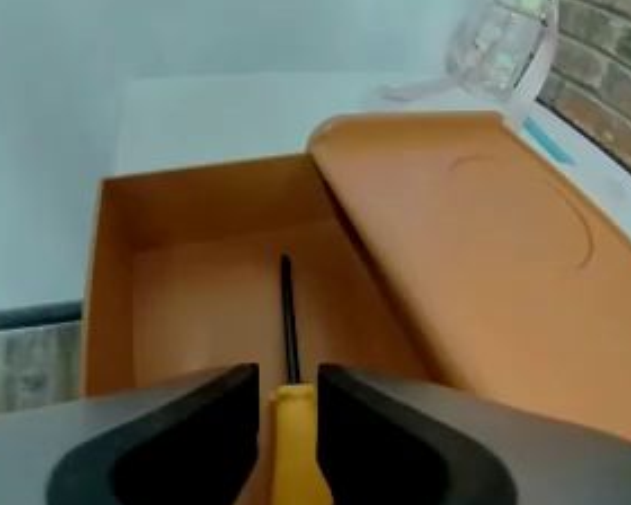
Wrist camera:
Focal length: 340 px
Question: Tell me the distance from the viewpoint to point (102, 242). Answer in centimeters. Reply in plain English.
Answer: In camera coordinates, point (102, 242) has a depth of 13.1 cm.

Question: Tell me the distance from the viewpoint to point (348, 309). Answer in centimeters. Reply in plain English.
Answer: In camera coordinates, point (348, 309) has a depth of 18.2 cm.

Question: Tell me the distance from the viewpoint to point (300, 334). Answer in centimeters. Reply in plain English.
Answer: In camera coordinates, point (300, 334) has a depth of 17.1 cm.

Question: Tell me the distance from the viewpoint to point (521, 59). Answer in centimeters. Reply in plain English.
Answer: In camera coordinates, point (521, 59) has a depth of 37.9 cm.

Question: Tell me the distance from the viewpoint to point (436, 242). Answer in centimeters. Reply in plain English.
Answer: In camera coordinates, point (436, 242) has a depth of 14.0 cm.

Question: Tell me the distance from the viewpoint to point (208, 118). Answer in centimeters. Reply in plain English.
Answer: In camera coordinates, point (208, 118) has a depth of 29.8 cm.

